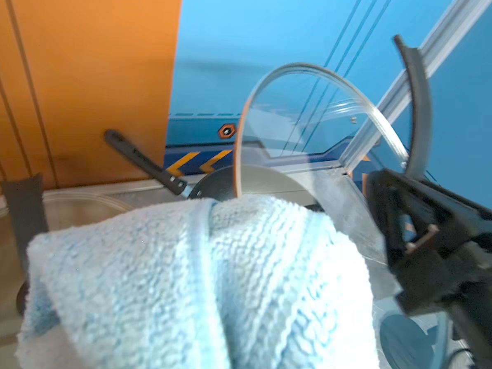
Query: to reach the fluffy cloth at (x=162, y=293) the gripper should move how much each direction in its frame
In mm, please.
Result: 23 millimetres left, 29 millimetres up and 11 millimetres back
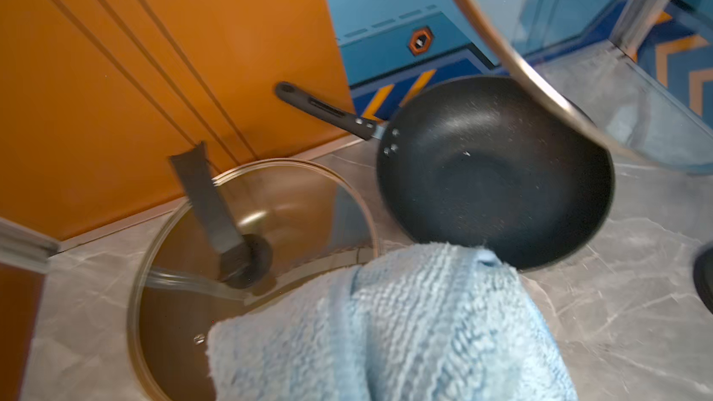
Query: to reach the fluffy cloth at (x=400, y=369) the gripper should move how much each direction in its frame
In mm, please.
Result: 2 millimetres right, 26 millimetres up and 15 millimetres back
